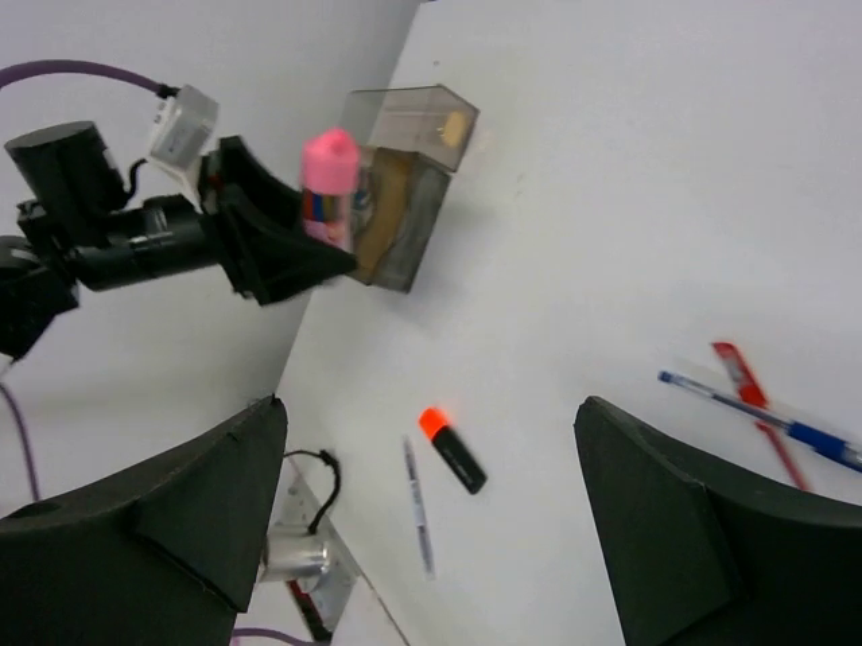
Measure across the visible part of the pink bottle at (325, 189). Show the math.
True span ≈ 3.9 cm
Opposite edges: (303, 189), (354, 189)
Span in pixels = 354 − 303 = 51 px
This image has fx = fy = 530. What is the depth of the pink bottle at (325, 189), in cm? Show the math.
Distance from the camera = focal length × true span ÷ span in pixels = 530 × 3.9 ÷ 51 = 40.5 cm
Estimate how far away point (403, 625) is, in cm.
54.7
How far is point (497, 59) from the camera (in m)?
0.616
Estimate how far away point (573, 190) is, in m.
0.493
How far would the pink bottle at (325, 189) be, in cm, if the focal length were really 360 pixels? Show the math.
Distance from the camera = focal length × true span ÷ span in pixels = 360 × 3.9 ÷ 51 = 27.5 cm
